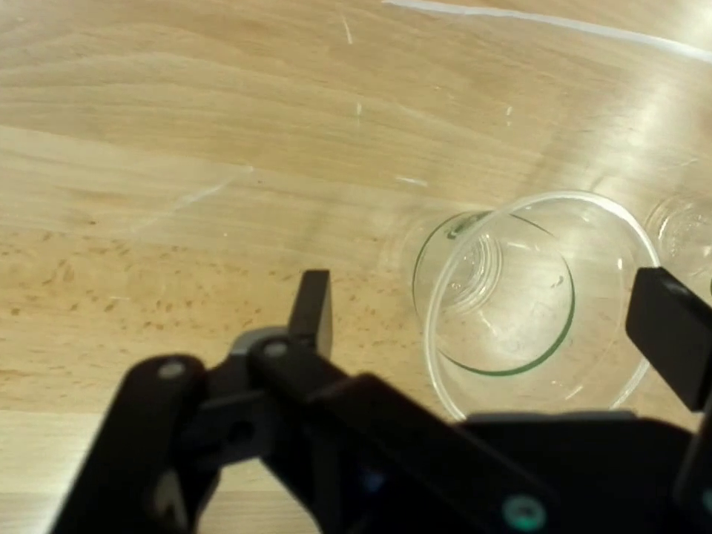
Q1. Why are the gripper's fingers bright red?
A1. They aren't red; they're black.

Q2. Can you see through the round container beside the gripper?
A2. Yes, the surface beneath it shows through.

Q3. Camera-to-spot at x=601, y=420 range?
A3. 3.6 inches.

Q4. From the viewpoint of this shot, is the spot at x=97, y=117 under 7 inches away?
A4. No.

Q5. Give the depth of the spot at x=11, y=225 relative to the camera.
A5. 9.7 inches.

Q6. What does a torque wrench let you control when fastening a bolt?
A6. How tightly it is turned

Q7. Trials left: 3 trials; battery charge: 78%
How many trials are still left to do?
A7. There are 3 trials left.

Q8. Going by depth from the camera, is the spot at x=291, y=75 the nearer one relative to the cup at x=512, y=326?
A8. Yes.

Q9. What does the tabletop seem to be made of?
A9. Light-coloured wood

